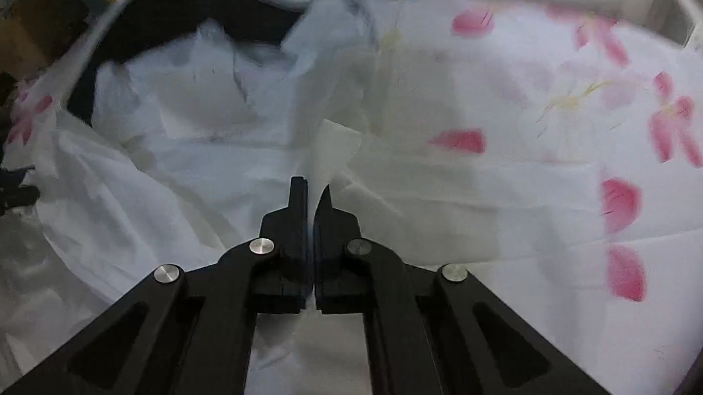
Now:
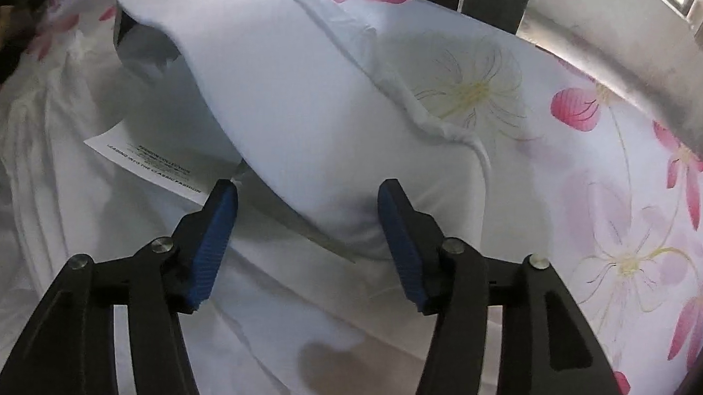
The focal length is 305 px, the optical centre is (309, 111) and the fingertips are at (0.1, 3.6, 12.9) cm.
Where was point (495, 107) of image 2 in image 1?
[408, 42]
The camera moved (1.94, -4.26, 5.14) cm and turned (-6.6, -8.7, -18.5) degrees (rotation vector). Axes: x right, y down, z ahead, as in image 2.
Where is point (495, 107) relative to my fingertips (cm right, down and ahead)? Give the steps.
Match in image 1: (408, 42)
Lens distortion: large, but it mostly cancels out here
Corrected for the turn = (408, 42) rotated by (6.6, 8.7, 18.5) degrees = (490, 45)
Parallax in y = 45 − 107 = -62 px
Pixels from centre = 45 − 111 = -66 px
Depth = (focal length × move down − pixels from centre × move ahead) ÷ parallax = (305 × (-4.26) − (-66) × 5.14) ÷ (-62) = (-1299.3 − (-339.24)) ÷ (-62) = -960.06 ÷ (-62) = 15.5 cm
Right of the camera ≈ 11.0 cm
Down from the camera ≈ -0.2 cm
Offset = (right, down, depth) − fingertips = (11.0, -0.2, 15.5) − (0.1, 3.6, 12.9) = (10.9, -3.8, 2.6) cm
Between the fingers? no
